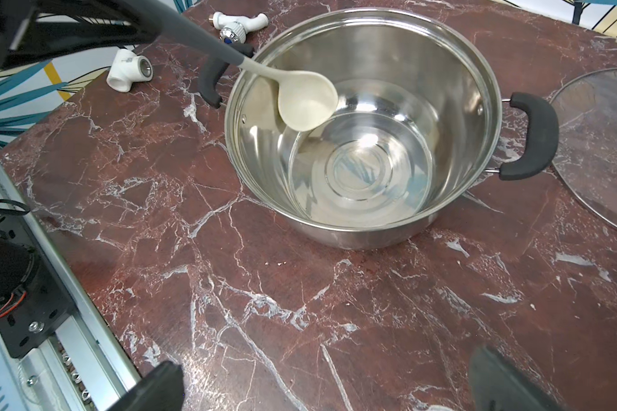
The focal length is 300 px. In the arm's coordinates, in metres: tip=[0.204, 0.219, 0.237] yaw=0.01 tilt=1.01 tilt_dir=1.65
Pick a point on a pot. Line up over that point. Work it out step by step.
Pot: pixel (360, 180)
Going straight down, the gripper lands at: (352, 380)
Gap right in the picture ≈ 0.019 m
Gap up in the picture ≈ 0.206 m
Picture right, in the arm's axes = (cos(yaw), sin(yaw)) = (cos(0.01), sin(0.01)) = (1.000, 0.010)
Picture up, in the arm's axes = (-sin(yaw), cos(yaw)) = (-0.010, 1.000)
Move = gap right × picture right + gap up × picture up = 0.019 × (1.000, 0.010) + 0.206 × (-0.010, 1.000) = (0.017, 0.206) m
New position = tip + move = (0.204, 0.219) + (0.017, 0.206) = (0.221, 0.425) m
Length of the move = √(0.017² + 0.206²) = 0.207 m
Lined up to begin with (within 0.02 m)? 0.207 ≥ 0.02, so no
